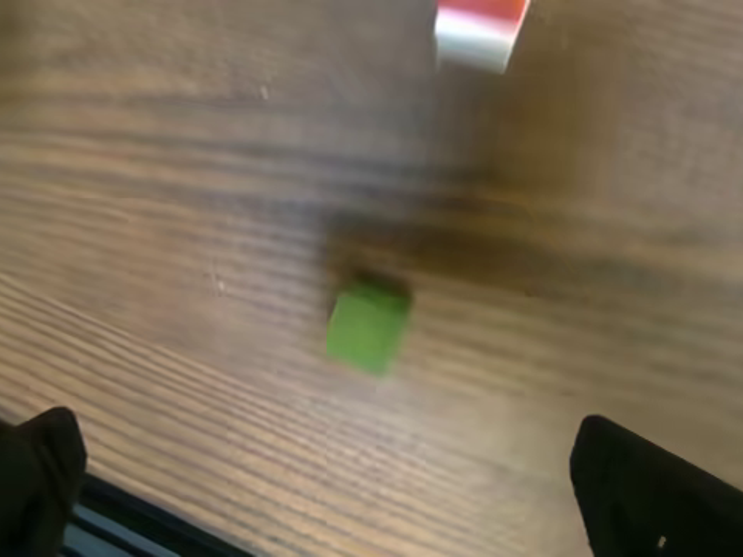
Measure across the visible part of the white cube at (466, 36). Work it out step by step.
Physical span ≈ 2.9 cm
Endpoints: (435, 36), (517, 36)
Apparent span = 517 - 435 = 82 px
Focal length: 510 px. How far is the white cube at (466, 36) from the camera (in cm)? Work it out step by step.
Depth = focal length × physical span / apparent span = 510 × 2.9 / 82 = 18.0 cm
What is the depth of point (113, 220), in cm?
23.6
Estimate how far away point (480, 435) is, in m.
0.209
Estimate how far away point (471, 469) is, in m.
0.212
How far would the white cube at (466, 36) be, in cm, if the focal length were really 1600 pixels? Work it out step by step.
Depth = focal length × physical span / apparent span = 1600 × 2.9 / 82 = 56.6 cm
